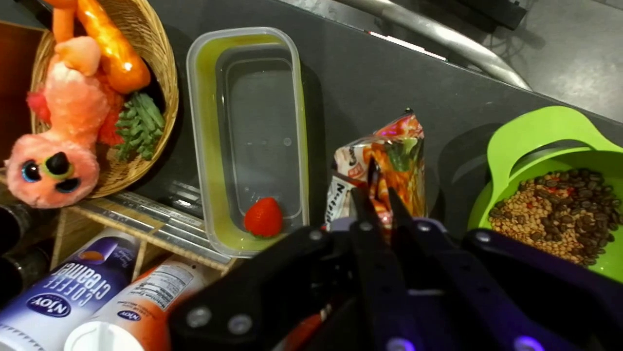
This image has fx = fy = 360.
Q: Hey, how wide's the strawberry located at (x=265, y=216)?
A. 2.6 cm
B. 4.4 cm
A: B. 4.4 cm
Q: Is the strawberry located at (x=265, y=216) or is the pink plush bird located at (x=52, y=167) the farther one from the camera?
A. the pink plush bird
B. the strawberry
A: B. the strawberry
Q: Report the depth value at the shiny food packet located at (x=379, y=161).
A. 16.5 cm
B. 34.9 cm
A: A. 16.5 cm
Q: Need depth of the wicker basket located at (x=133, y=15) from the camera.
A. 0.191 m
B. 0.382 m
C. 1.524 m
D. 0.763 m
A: B. 0.382 m
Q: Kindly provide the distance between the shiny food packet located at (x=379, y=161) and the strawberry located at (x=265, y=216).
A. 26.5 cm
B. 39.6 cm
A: A. 26.5 cm
